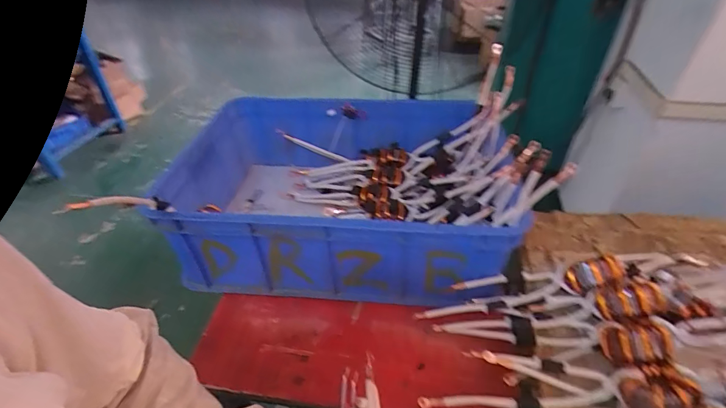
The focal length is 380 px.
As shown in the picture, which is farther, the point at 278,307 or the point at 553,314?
the point at 278,307

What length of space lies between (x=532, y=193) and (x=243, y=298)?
20.32 inches

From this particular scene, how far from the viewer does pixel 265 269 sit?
66.5cm

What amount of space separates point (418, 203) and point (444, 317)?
8.71 inches

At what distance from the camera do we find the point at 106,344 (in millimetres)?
312

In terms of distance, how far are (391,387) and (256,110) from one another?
0.696 metres

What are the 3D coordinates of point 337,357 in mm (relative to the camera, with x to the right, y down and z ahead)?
(-40, 244, 597)

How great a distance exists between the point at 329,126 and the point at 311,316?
16.67 inches

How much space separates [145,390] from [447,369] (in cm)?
41.3

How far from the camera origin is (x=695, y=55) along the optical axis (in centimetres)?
96.9

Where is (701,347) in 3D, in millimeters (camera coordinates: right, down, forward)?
(430, 182, 477)

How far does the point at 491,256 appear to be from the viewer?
0.568m

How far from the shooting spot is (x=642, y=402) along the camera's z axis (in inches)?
17.65

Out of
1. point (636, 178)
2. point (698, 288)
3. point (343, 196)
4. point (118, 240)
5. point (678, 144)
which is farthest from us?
point (118, 240)

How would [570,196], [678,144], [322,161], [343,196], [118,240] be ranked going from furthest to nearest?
[118,240] → [570,196] → [678,144] → [322,161] → [343,196]

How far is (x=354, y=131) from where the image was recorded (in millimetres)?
902

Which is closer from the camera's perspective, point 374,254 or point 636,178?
point 374,254

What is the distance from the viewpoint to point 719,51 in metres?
0.948

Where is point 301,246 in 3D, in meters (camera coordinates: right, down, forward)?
(-0.099, 0.069, 0.600)

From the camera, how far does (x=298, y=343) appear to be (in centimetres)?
62.0

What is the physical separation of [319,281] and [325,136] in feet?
1.192

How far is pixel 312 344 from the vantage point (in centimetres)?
61.4

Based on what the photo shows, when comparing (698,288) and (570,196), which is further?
(570,196)
